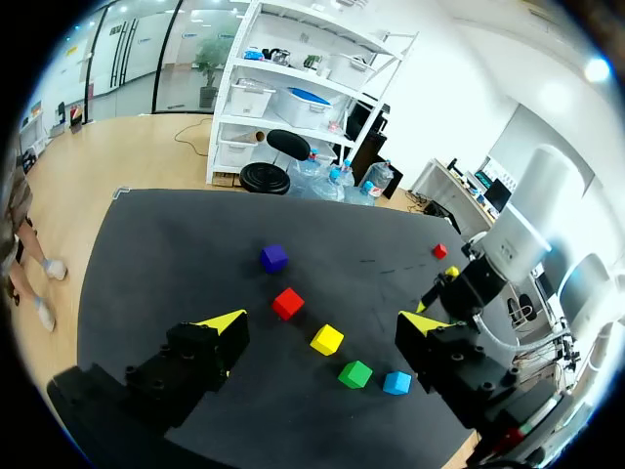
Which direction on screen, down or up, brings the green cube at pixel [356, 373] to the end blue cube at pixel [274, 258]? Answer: up
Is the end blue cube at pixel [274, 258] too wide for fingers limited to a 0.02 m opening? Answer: yes
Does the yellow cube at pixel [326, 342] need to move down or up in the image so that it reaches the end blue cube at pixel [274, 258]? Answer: up
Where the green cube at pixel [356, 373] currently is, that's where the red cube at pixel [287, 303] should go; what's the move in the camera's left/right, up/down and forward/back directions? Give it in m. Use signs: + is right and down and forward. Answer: [+0.092, +0.092, -0.035]
